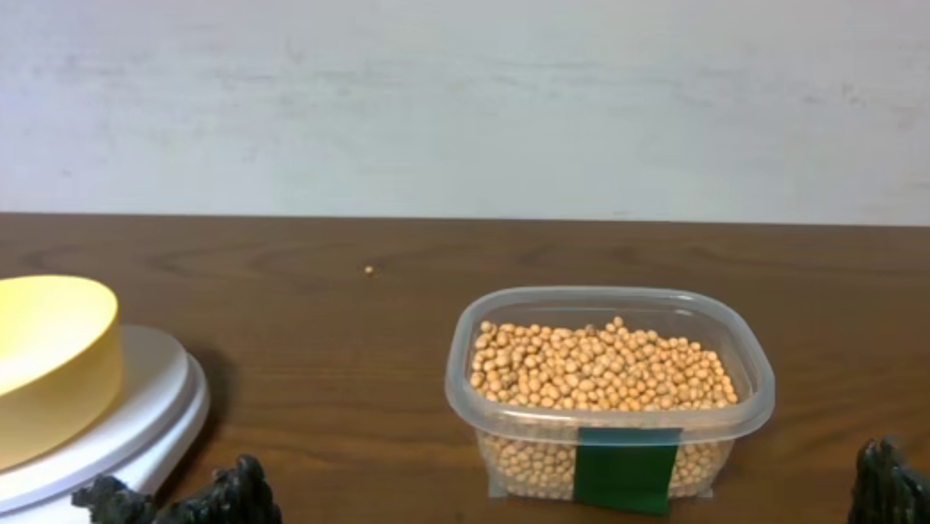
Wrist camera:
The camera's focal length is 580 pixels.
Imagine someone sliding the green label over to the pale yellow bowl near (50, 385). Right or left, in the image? left
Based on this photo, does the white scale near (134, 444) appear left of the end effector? yes
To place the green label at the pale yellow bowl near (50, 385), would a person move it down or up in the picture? up
